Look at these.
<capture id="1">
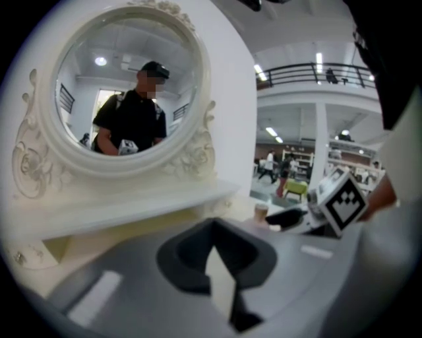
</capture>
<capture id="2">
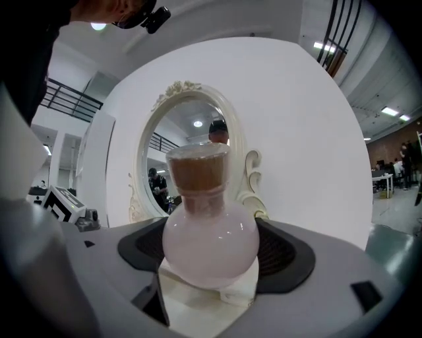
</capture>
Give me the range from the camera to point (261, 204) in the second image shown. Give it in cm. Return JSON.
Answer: {"answer_cm": 25.4}
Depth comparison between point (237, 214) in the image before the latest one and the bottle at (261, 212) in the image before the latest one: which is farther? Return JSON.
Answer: {"answer": "point (237, 214) in the image before the latest one"}
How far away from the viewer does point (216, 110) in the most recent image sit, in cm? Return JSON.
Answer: {"answer_cm": 35.5}
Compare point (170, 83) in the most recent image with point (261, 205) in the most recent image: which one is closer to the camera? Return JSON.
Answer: {"answer": "point (261, 205) in the most recent image"}
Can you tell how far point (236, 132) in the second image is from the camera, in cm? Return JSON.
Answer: {"answer_cm": 29.1}
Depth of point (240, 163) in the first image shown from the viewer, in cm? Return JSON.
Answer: {"answer_cm": 63.3}
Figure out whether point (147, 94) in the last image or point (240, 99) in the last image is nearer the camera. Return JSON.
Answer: {"answer": "point (240, 99) in the last image"}
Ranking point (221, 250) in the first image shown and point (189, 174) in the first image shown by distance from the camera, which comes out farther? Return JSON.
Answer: {"answer": "point (189, 174) in the first image shown"}
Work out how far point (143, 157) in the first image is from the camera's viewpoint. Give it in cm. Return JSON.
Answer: {"answer_cm": 22.3}
